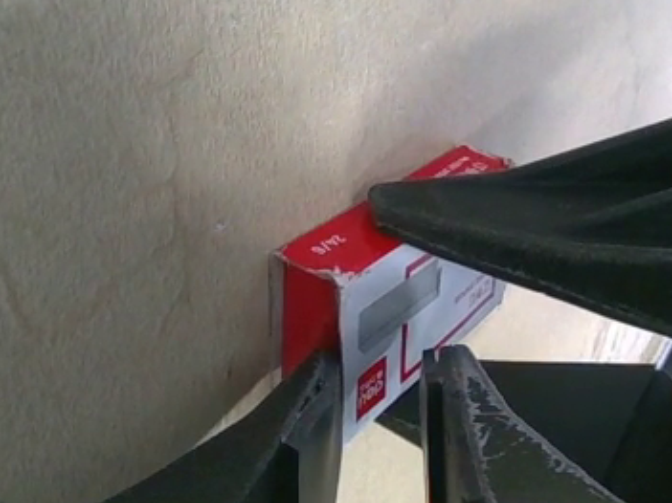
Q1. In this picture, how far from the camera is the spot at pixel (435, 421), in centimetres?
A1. 13.4 cm

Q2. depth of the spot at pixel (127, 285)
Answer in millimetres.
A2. 119 mm

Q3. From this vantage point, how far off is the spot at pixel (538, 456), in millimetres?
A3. 92 mm

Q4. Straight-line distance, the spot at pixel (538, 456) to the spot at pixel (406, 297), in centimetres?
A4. 6.9 cm

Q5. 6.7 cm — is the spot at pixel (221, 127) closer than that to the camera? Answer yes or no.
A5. no

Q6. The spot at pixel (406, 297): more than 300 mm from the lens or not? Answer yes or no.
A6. no

